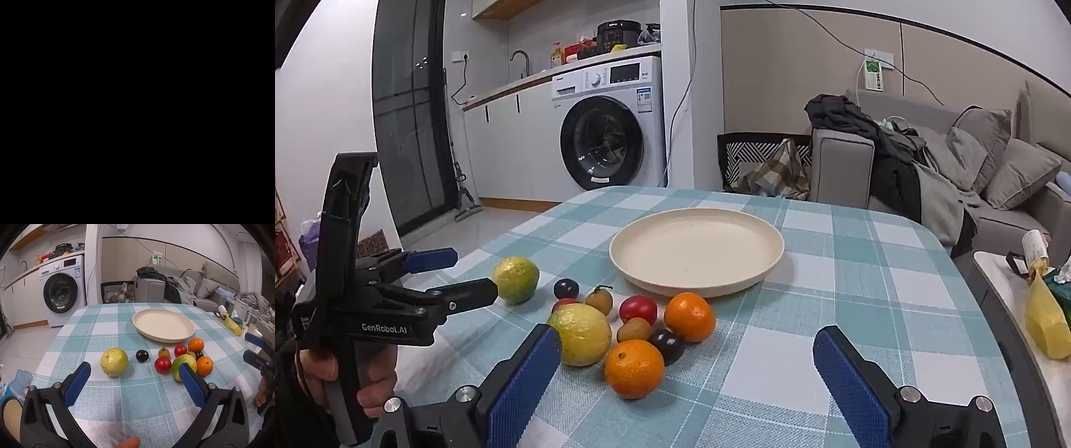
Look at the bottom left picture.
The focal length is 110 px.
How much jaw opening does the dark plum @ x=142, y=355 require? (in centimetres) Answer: 2.6 cm
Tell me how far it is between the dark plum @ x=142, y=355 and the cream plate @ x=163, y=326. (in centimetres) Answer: 16.5 cm
